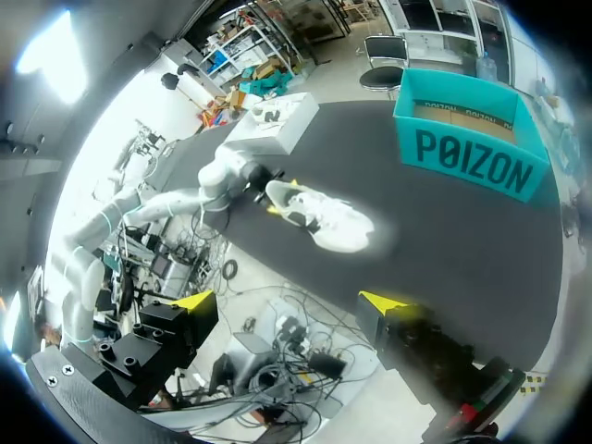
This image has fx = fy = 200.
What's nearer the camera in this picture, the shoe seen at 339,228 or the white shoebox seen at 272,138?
The shoe is closer to the camera.
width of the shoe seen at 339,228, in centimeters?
roughly 9.5 cm
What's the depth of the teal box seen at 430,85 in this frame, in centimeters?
Looks like 36.7 cm.
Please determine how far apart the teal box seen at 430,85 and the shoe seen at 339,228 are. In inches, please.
~21.8 in
